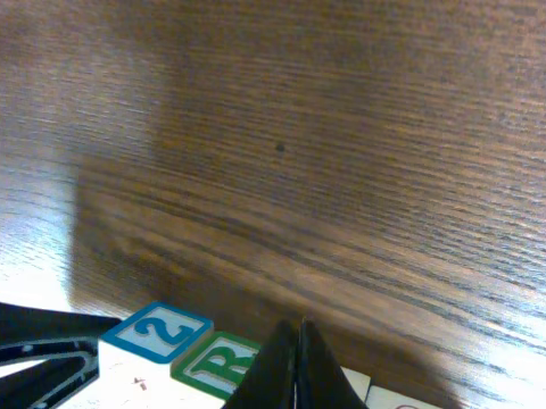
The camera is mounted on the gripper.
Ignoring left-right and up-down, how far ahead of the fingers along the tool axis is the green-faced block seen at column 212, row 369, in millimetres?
15 mm

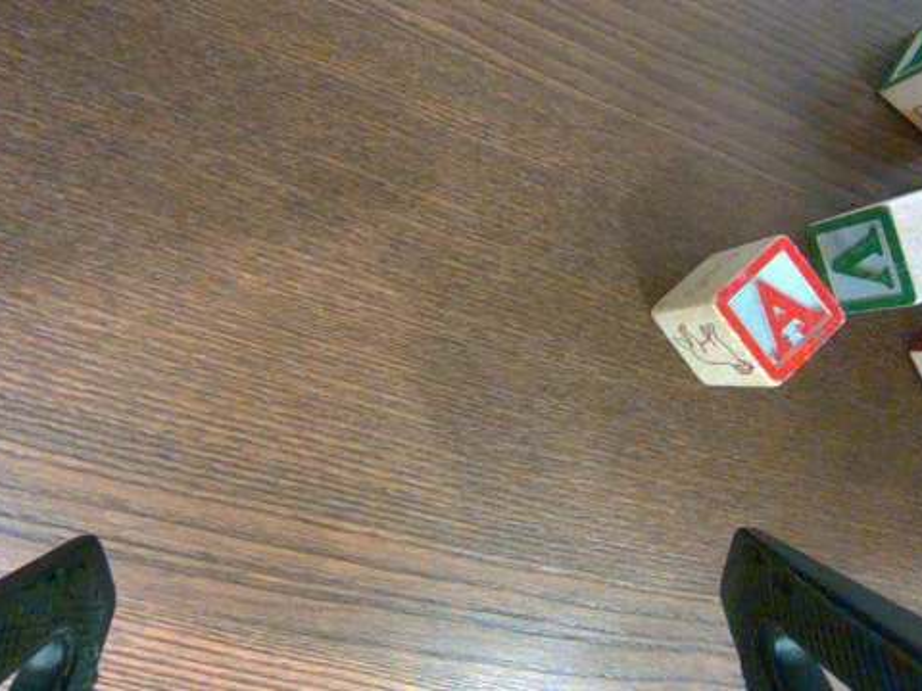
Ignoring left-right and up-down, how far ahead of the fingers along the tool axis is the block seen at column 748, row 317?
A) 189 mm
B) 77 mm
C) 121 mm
B

